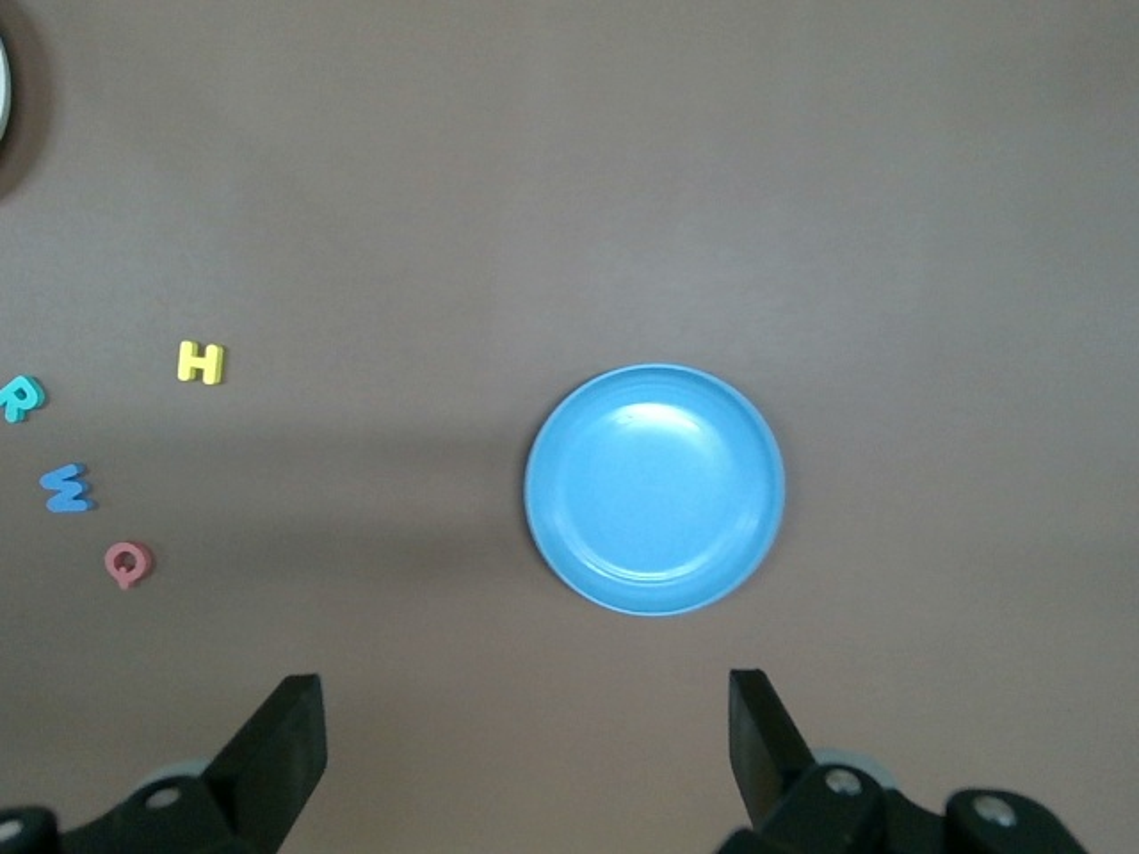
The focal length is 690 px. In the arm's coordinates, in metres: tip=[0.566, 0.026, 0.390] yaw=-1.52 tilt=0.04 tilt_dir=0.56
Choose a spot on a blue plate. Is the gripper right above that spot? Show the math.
Blue plate: pixel (654, 470)
Where the gripper would land: (564, 466)
Error right in the image ≈ 0.071 m
Error up in the image ≈ -0.005 m
Image right, in the arm's axes = (cos(yaw), sin(yaw)) = (cos(-1.52), sin(-1.52)) = (0.051, -0.999)
Image up, in the arm's axes = (-sin(yaw), cos(yaw)) = (0.999, 0.051)
Move = error right · image right + error up · image up = 0.071 · (0.051, -0.999) + (-0.005) · (0.999, 0.051) = (-0.001, -0.071) m
Target = tip + move = (0.566, 0.026) + (-0.001, -0.071) = (0.565, -0.045) m
Distance to move = √((-0.001)² + (-0.071)²) = 0.071 m
Lined up (within 0.02 m)? 0.071 ≥ 0.02, so no
